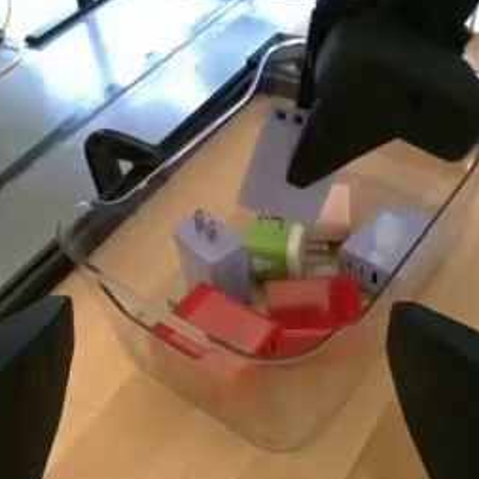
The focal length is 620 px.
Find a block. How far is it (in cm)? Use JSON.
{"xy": [212, 256], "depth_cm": 37.2}
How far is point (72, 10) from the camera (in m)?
2.898
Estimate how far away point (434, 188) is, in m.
0.463
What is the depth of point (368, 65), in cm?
21.4
